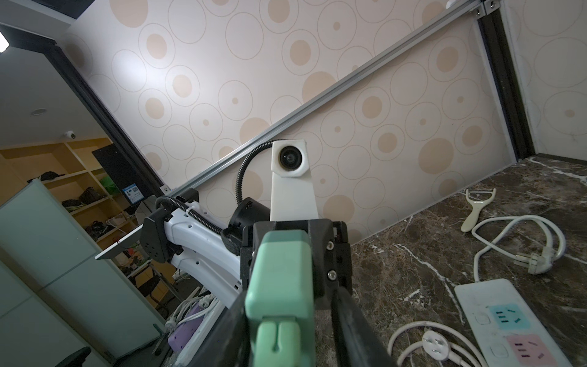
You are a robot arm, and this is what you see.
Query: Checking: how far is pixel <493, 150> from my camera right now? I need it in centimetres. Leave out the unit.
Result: 62.5
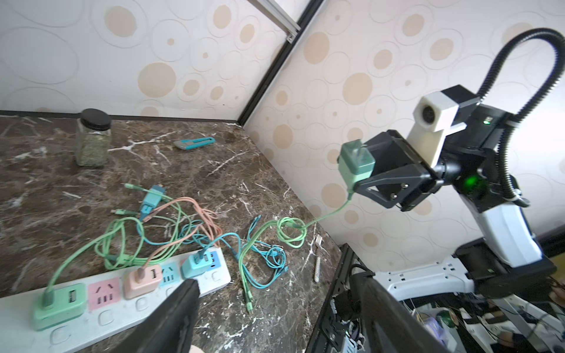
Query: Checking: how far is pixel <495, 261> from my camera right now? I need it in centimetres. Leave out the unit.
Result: 40.3
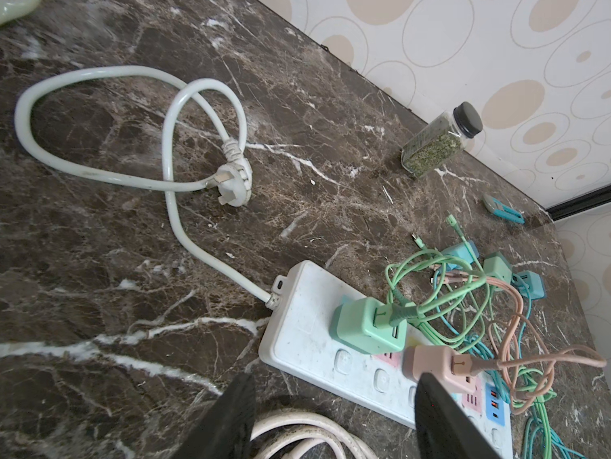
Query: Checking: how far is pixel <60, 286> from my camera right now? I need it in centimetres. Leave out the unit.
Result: 17.9
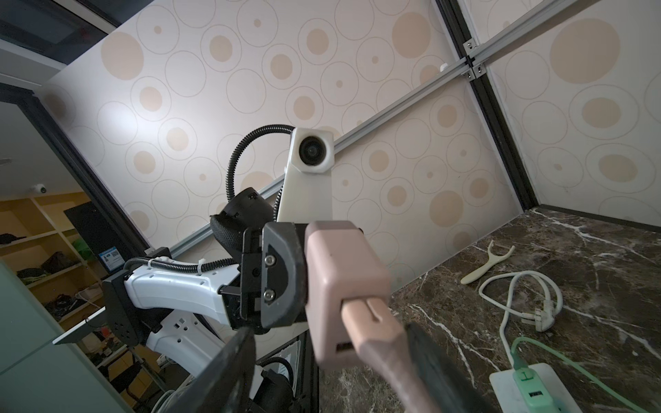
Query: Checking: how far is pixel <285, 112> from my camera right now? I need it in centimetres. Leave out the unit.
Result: 62.7
